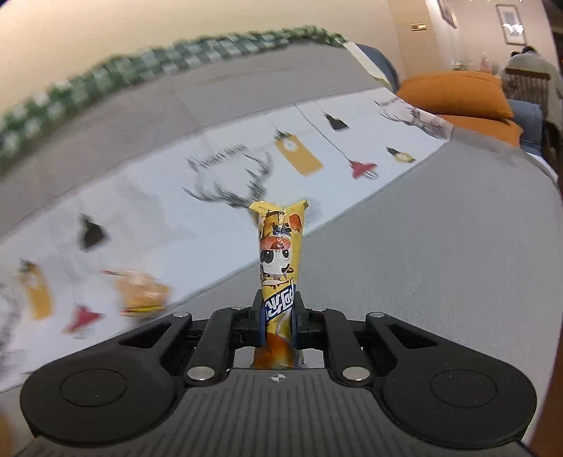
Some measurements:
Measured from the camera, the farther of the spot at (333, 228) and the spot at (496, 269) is the spot at (333, 228).
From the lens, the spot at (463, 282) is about 24.0 cm away.
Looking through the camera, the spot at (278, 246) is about 12.1 cm away.
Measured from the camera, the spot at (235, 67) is 54.4 cm away.
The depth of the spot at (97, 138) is 39.4 cm.
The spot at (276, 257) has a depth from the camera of 11.9 cm.
